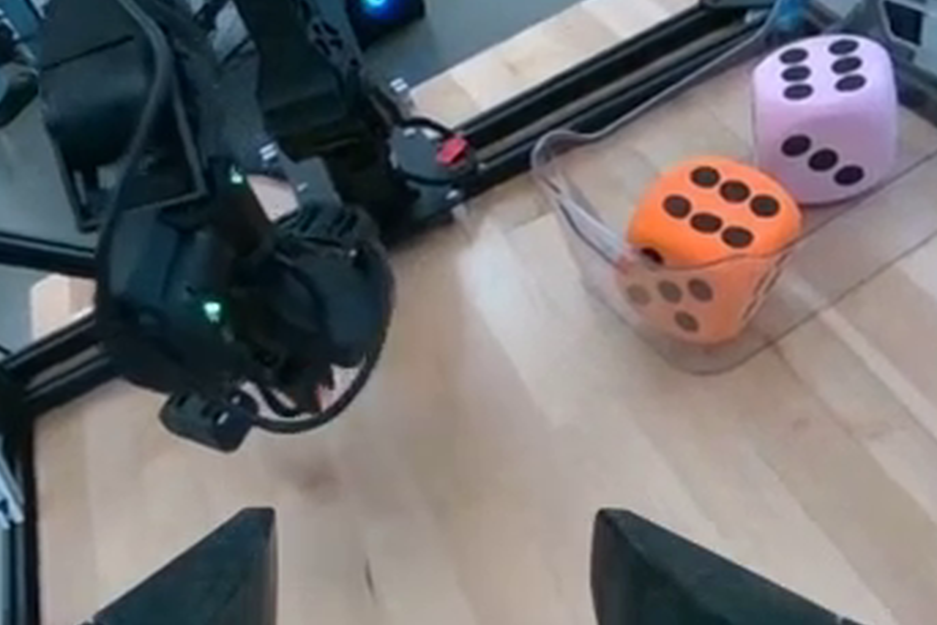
**Question:** Any idea how wide the orange die seen at [714, 225] is? Round it.
**Answer:** Looks like 0.09 m.

**Question:** Estimate depth: the pink die seen at [823, 83]. Round it.
**Answer:** About 0.56 m from the camera.

